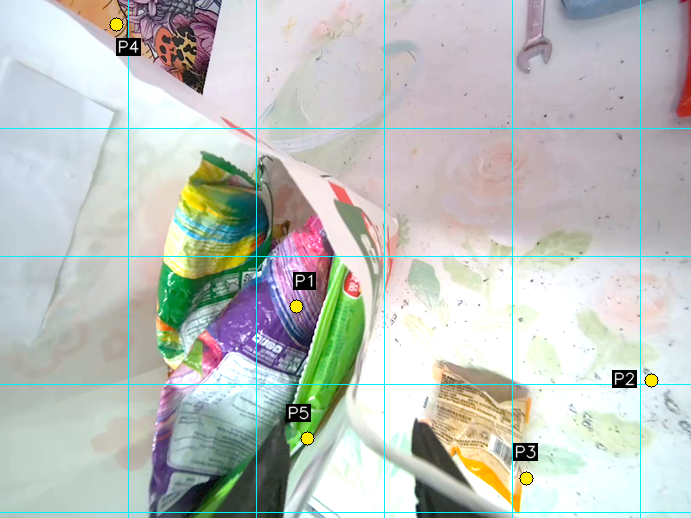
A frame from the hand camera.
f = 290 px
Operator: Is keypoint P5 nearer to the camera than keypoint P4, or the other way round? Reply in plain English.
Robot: Measured from the camera, the closer of keypoint P4 and keypoint P5 is keypoint P5.
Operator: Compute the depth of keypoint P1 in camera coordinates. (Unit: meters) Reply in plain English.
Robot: Judging by eye, keypoint P1 is 0.132 m from the camera.
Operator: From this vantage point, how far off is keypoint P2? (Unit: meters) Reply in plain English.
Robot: In camera coordinates, keypoint P2 has a depth of 0.206 m.
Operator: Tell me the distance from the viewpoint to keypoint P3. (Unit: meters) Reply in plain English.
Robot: The distance from the camera to keypoint P3 is 0.234 m.
